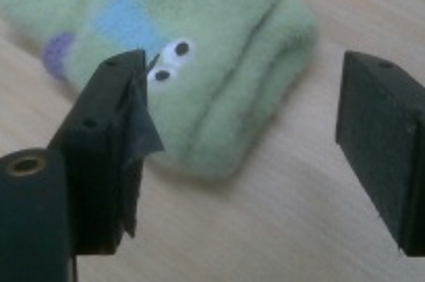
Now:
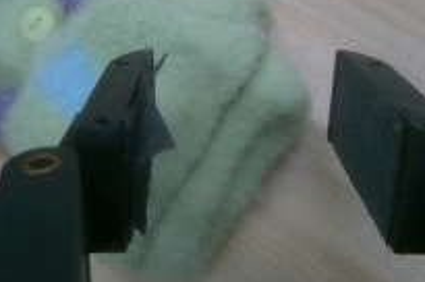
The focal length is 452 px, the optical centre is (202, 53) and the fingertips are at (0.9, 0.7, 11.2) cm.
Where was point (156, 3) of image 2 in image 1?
out of view
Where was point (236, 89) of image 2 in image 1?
[260, 17]
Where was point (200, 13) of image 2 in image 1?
out of view
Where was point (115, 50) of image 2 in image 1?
out of view
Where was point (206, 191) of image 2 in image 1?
[240, 95]
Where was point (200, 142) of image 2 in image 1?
[234, 55]
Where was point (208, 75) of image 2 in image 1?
[237, 7]
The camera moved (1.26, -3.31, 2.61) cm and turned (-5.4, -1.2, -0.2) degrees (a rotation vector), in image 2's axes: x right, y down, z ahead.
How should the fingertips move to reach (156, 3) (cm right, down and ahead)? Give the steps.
Match in image 1: out of view, so can't triangulate
Estimated depth ≈ 12.6 cm
Right of the camera = (x - centre x) × depth / focal length = (156 - 202) × 12.6 / 452 = -1.3 cm
Down from the camera = (y - centre y) × depth / focal length = (3 - 53) × 12.6 / 452 = -1.4 cm
From the fingertips = (right, down, depth) - fingertips = (-1.3, -1.4, 12.6) - (0.9, 0.7, 11.2) = (-2.2, -2.1, 1.4) cm
If I closed now, would that point be between the fingertips? no
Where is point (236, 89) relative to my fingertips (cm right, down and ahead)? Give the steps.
Match in image 1: (260, 17)
Lens distortion: small
Without the rotation = (260, 17) rotated by (5.4, 1.2, 0.2) degrees = (271, -26)
Shift in y = -26 - 89 = -115 px
Pixels from centre = -26 - 53 = -79 px
Depth = (focal length × move down - pixels from centre × move ahead) / shift = (452 × (-3.31) - (-79) × 2.61) / (-115) = (-1496.12 - (-206.19)) / (-115) = -1289.93 / (-115) = 11.2 cm
Right of the camera = (x - centre x) × depth / focal length = (236 - 202) × 11.2 / 452 = 0.8 cm
Down from the camera = (y - centre y) × depth / focal length = (89 - 53) × 11.2 / 452 = 0.9 cm
From the fingertips = (right, down, depth) - fingertips = (0.8, 0.9, 11.2) - (0.9, 0.7, 11.2) = (-0.1, 0.2, 0.0) cm
If I closed now, would that point be between the fingertips? yes
